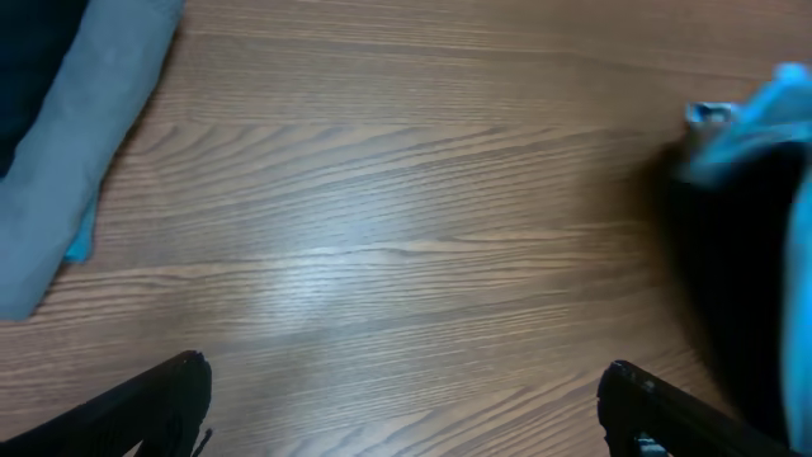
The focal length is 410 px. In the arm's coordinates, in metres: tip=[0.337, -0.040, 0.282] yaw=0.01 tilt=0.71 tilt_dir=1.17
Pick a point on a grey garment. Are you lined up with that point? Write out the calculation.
Grey garment: at (105, 80)
Spot straight below the gripper: (298, 323)
Gap right in the image ≈ -0.147 m
Gap up in the image ≈ 0.170 m
Image right, in the arm's axes = (cos(yaw), sin(yaw)) = (cos(0.01), sin(0.01)) = (1.000, 0.010)
Image up, in the arm's axes = (-sin(yaw), cos(yaw)) = (-0.010, 1.000)
Move = gap right * image right + gap up * image up = -0.147 * (1.000, 0.010) + 0.170 * (-0.010, 1.000) = (-0.149, 0.169) m
Target = tip + move = (0.337, -0.040) + (-0.149, 0.169) = (0.188, 0.129) m
Distance to move = sqrt((-0.149)^2 + 0.169^2) = 0.225 m
Lined up (within 0.02 m)? 0.225 >= 0.02, so no
